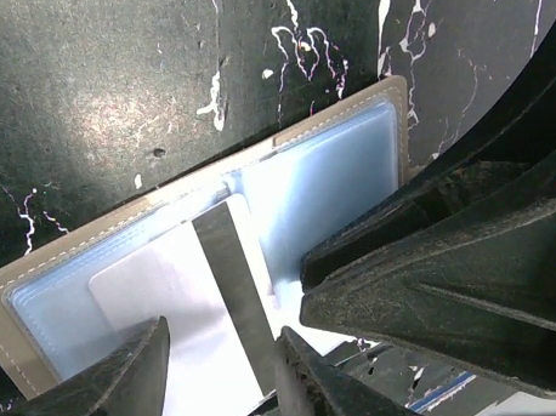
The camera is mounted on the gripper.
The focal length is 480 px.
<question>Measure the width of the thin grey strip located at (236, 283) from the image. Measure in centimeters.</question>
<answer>1.2 centimeters or so.</answer>
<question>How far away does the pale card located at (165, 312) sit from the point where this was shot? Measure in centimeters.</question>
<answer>That's 15.1 centimeters.</answer>
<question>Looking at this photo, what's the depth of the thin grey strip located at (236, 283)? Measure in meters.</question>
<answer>0.160 meters or so.</answer>
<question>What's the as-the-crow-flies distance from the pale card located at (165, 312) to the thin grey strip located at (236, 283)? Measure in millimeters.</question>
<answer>The distance is about 26 millimeters.</answer>
